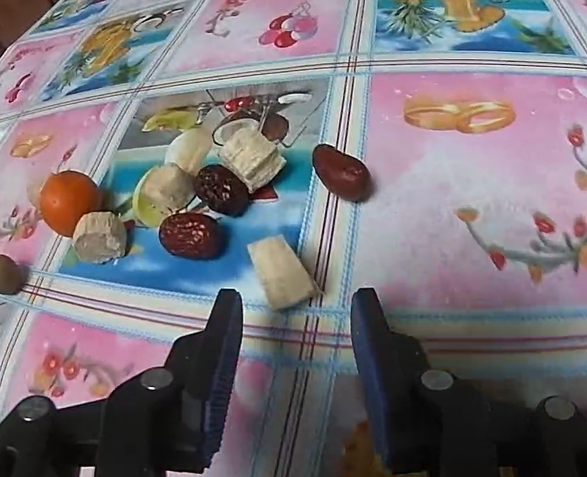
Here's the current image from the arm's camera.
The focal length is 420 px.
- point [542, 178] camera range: 15.0 centimetres
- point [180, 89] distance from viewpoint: 24.6 centimetres
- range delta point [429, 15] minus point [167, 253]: 5.1 centimetres
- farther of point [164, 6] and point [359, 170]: Point [164, 6]
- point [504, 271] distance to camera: 13.6 centimetres
